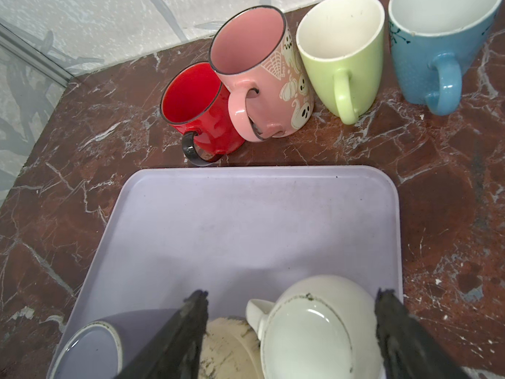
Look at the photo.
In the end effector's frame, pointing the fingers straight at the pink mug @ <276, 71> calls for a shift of 0.008 m left and 0.053 m up.
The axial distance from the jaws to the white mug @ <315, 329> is 0.020 m.
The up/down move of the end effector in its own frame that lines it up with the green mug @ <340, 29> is 0.086 m up.
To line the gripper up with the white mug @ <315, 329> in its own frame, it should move 0.016 m right and 0.050 m down.
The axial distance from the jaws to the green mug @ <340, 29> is 0.233 m.
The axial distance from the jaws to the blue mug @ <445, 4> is 0.199 m.
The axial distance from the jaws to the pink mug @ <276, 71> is 0.185 m.
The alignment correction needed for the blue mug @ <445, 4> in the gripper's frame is 0.147 m right and 0.106 m up.
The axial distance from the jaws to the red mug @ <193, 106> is 0.271 m.
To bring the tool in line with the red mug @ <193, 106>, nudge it left.
